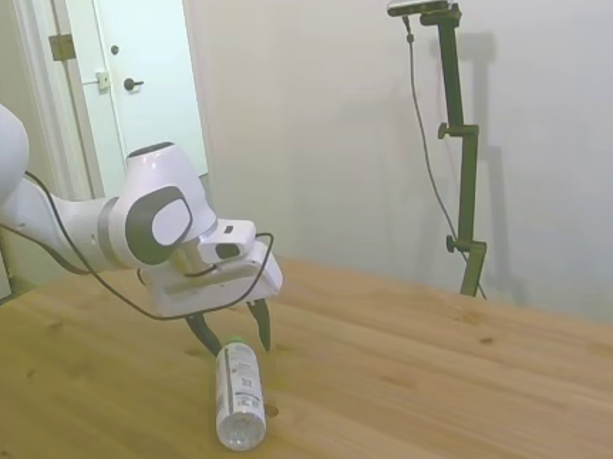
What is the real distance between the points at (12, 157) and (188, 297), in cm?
37.7
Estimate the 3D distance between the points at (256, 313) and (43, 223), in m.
0.323
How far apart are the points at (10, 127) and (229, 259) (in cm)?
34.4
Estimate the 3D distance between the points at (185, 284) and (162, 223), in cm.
17.1
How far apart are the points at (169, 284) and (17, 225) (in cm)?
24.8
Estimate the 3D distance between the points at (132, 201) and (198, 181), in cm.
11.7
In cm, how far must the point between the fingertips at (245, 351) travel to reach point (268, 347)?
4.6
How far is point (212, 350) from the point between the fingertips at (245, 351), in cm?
5.0
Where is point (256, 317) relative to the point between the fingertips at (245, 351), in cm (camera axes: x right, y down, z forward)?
1.6, -6.3, -4.4
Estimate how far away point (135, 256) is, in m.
0.659
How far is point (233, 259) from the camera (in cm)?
76.2
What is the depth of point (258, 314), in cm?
80.8
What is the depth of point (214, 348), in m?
0.852
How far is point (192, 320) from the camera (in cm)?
83.9
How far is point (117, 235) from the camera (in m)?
0.659
